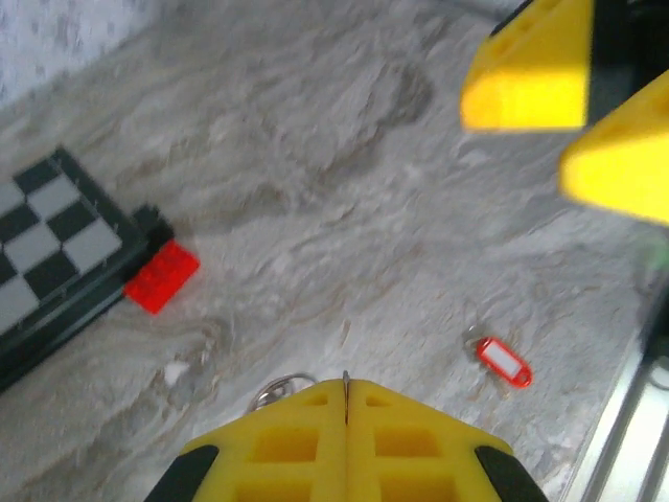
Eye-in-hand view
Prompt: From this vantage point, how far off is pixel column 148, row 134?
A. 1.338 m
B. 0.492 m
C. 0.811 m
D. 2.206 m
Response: B

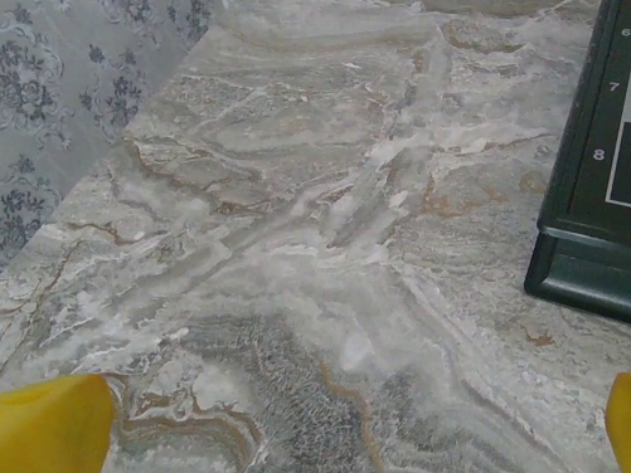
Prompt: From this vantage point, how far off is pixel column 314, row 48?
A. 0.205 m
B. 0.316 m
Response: B

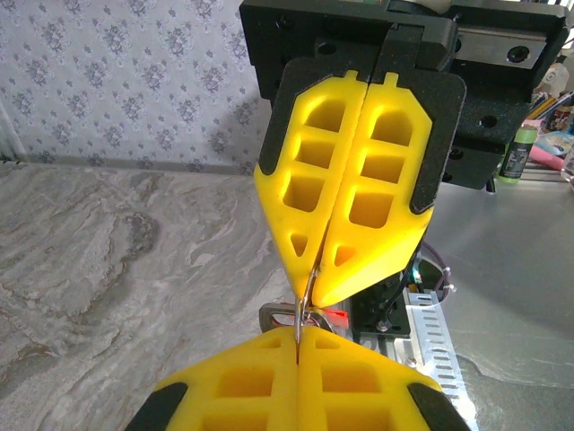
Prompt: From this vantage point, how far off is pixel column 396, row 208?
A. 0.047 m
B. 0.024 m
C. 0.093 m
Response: C

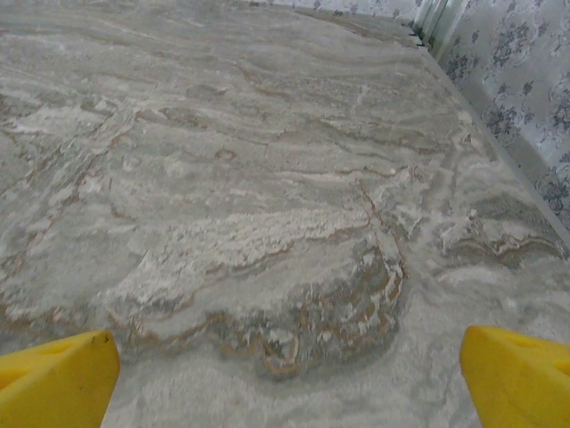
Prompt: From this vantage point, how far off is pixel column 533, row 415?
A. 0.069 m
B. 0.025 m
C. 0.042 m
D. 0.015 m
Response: A

